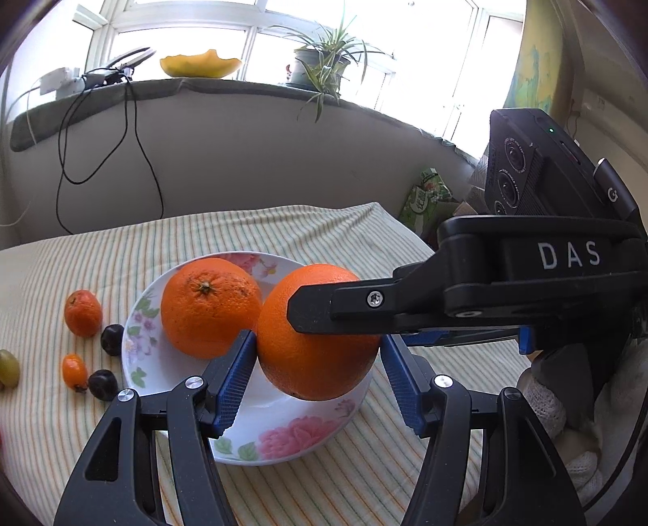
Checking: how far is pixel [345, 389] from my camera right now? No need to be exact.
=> 105 millimeters or so.
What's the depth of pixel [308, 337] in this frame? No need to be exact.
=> Maybe 96 millimeters.
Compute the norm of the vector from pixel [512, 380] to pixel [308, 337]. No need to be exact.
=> Best guess: 274 millimeters.
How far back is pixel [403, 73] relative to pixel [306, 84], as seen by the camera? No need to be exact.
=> 716 millimeters, approximately.
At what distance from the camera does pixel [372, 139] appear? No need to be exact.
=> It's roughly 591 millimeters from the lens.
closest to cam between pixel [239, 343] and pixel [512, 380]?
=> Should be pixel [239, 343].
